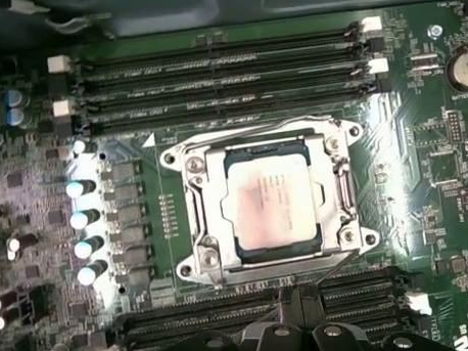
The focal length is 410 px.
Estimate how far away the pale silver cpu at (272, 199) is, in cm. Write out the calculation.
Real span ≈ 8.3 cm
Edges: (188, 213), (353, 187)
Span in pixels = √((353 - 188)² + (213 - 187)²) = 167 px
Distance = focal length · real span / span in pixels = 410 · 8.3 / 167 = 20.4 cm
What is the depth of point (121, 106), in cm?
19.9
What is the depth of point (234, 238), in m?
0.197
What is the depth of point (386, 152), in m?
0.212
